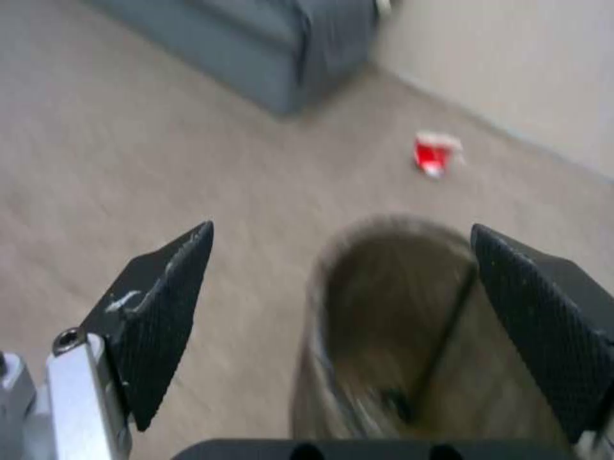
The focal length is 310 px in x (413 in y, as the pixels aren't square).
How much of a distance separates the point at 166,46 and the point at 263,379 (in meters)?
0.945

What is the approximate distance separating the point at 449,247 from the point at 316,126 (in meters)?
0.673

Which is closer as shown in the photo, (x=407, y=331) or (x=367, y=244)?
(x=367, y=244)

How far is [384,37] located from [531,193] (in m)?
0.789

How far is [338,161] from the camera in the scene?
2.848ft

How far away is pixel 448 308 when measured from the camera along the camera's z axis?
0.375 meters

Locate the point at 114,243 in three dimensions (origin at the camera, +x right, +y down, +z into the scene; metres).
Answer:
(-0.329, 0.011, 0.530)

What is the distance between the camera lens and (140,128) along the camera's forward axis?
2.432 ft

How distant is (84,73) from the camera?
0.834 metres

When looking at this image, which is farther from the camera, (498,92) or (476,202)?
(498,92)

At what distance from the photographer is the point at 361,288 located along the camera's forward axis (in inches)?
15.08

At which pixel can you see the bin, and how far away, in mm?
(410, 333), 410 mm

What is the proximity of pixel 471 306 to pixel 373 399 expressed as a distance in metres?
0.158

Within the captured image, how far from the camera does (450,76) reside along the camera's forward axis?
1360 millimetres

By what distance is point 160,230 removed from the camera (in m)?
0.570

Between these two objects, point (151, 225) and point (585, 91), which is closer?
point (151, 225)

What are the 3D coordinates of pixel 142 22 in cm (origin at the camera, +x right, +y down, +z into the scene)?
(-55.4, -53.7, 103.9)

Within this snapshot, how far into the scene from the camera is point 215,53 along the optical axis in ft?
3.131
